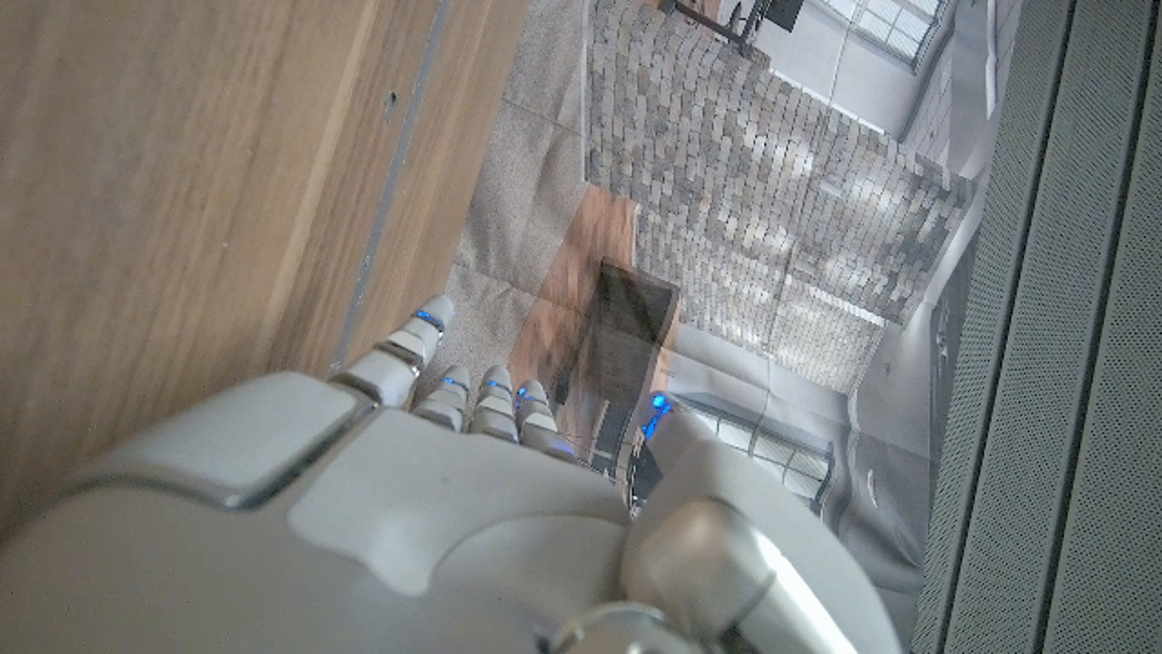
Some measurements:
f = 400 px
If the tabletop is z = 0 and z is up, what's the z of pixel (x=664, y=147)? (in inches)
9.3 in
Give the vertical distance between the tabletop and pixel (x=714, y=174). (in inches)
12.7 in
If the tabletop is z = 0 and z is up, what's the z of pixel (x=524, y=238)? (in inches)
3.0 in
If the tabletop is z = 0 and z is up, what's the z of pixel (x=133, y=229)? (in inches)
0.0 in
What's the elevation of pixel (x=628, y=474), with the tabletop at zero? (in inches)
12.1 in
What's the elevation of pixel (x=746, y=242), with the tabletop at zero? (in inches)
15.8 in
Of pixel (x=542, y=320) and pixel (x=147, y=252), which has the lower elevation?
Pixel (x=147, y=252)
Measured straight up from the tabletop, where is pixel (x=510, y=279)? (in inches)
2.9 in
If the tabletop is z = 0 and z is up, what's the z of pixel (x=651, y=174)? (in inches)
8.9 in
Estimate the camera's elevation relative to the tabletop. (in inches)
4.0 in
